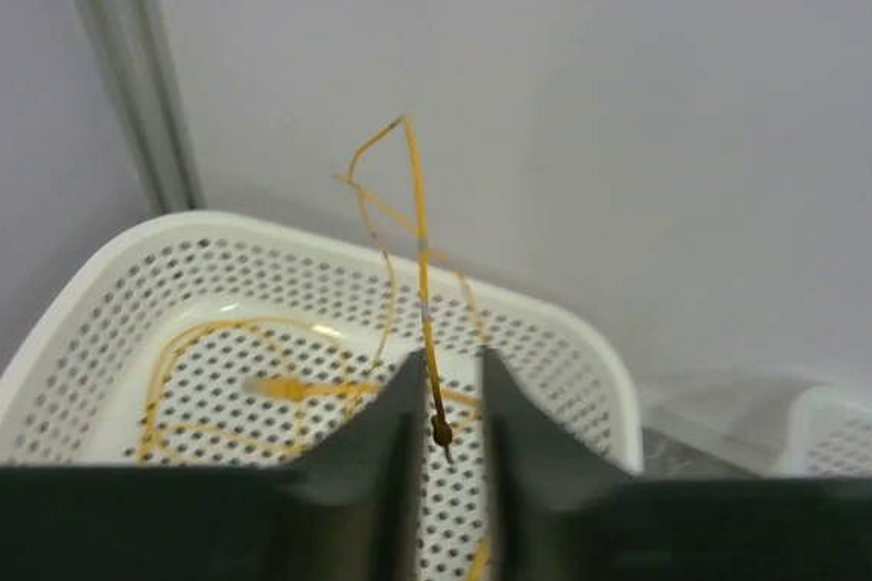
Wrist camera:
is the white basket at [67, 400] left of the jaws
=> yes
What's the approach-axis offset to the white basket at [67, 400] from the fingertips in cm?
=> 9cm
